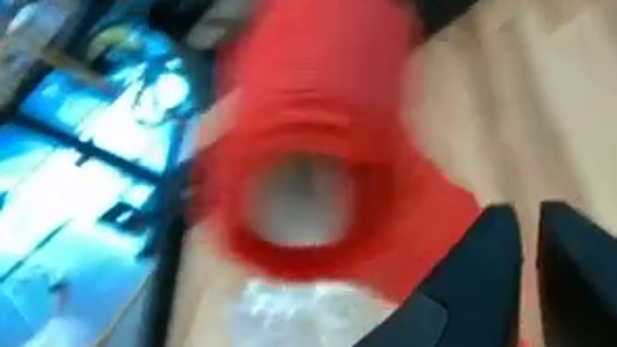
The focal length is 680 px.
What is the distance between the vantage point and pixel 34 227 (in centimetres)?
435.2

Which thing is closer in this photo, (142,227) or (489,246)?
(489,246)

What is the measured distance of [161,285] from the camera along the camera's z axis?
728mm

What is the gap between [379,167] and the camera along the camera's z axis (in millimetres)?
134

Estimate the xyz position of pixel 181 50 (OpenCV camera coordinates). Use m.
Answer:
(-0.050, -0.051, 0.290)

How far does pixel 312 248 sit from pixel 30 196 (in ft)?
15.91

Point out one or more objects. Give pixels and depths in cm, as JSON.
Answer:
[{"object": "roll", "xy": [316, 138], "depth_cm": 13.4}]

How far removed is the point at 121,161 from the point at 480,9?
2935 mm

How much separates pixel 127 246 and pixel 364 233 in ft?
10.70

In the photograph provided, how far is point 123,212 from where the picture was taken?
338.5 centimetres

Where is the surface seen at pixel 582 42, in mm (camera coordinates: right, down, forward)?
(180, -86, 415)

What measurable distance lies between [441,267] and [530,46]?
1.354ft

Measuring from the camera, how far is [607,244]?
3.21 inches

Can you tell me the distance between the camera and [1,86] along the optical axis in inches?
93.42

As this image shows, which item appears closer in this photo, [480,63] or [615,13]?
[615,13]

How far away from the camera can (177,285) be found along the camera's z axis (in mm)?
727

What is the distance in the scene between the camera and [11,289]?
4.17 metres
